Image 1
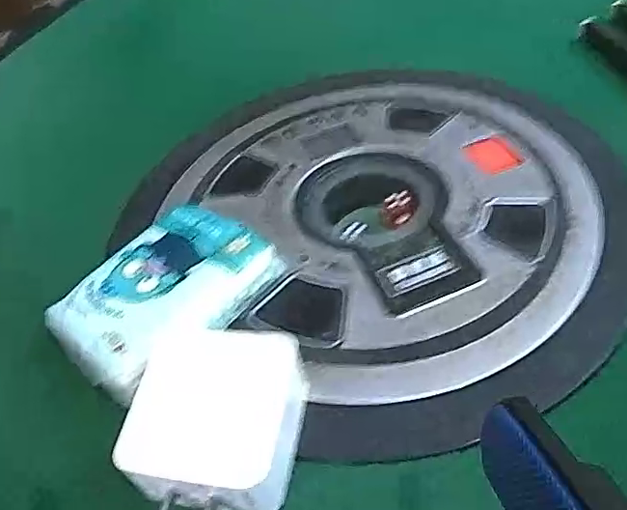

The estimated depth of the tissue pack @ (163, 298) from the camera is 200 millimeters.
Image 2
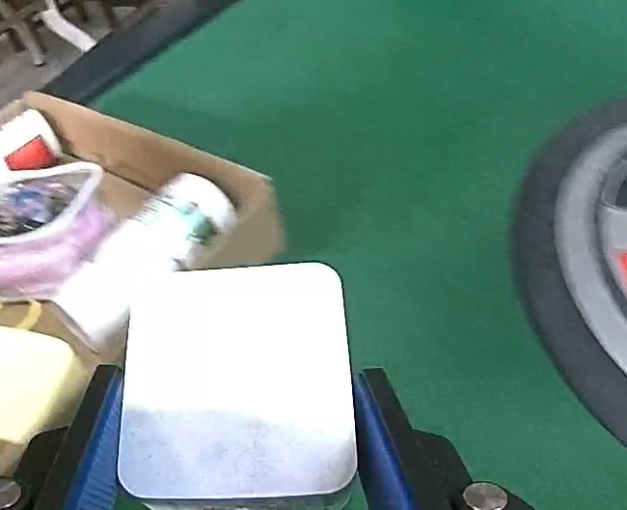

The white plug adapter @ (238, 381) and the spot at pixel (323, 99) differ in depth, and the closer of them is the white plug adapter @ (238, 381).
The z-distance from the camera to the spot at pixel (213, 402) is 109 millimeters.
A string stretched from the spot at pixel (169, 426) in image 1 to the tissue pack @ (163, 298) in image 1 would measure 54 millimeters.
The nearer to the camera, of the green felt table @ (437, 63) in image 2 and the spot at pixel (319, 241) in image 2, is the spot at pixel (319, 241) in image 2.
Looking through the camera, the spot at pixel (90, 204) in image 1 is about 286 millimeters away.
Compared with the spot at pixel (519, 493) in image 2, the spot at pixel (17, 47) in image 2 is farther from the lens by 2267 millimeters.
